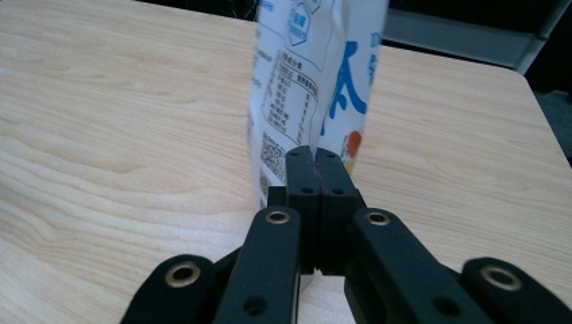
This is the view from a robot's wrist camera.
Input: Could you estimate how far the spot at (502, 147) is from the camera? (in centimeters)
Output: 25.9 centimeters from the camera.
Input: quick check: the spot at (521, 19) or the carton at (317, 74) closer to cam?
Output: The carton at (317, 74), it seems.
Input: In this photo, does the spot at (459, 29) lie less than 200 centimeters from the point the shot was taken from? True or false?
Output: True
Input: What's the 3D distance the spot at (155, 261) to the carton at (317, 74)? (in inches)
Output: ~5.5 inches
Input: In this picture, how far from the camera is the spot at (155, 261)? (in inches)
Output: Looks like 6.7 inches.
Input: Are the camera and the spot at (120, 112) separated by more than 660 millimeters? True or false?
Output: False
